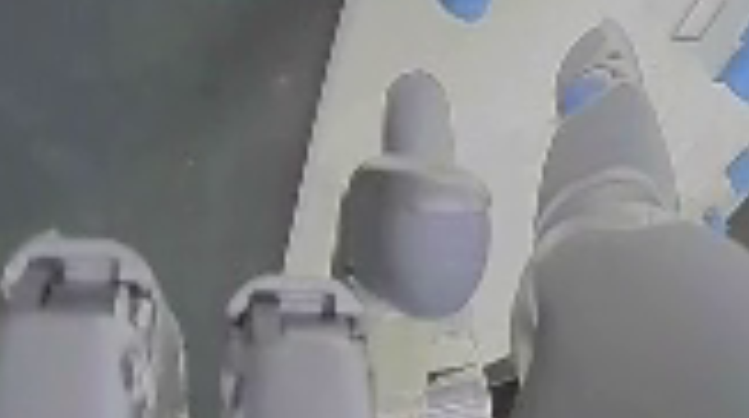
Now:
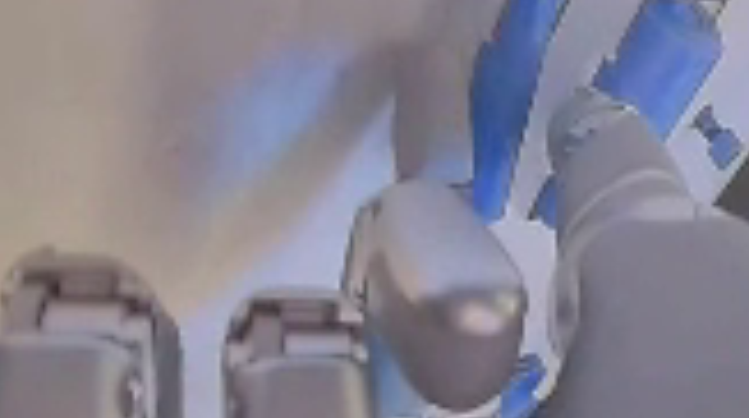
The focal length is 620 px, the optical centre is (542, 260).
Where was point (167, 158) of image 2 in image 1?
out of view
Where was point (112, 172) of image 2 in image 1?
out of view
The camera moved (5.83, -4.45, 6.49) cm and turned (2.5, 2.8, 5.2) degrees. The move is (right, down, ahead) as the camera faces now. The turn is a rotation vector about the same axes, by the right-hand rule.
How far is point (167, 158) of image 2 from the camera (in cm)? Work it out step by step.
In image 1: out of view, so can't triangulate
Depth by eye ≈ 10.2 cm
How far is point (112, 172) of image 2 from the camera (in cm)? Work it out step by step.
In image 1: out of view, so can't triangulate
Depth by eye ≈ 9.4 cm
